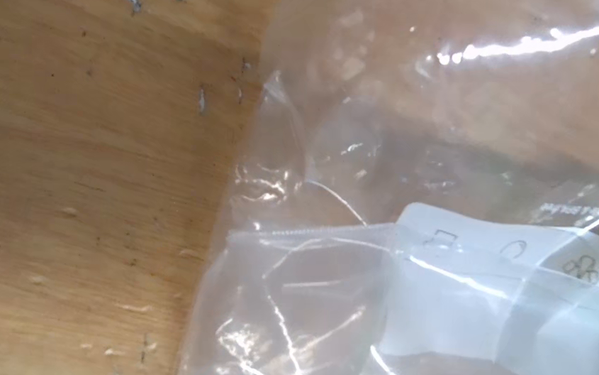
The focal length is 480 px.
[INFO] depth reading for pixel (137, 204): 5.6 in
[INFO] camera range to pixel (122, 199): 5.6 in
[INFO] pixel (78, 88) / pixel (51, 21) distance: 0.7 in
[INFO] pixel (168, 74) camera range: 5.7 in
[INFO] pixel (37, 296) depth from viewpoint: 5.3 in
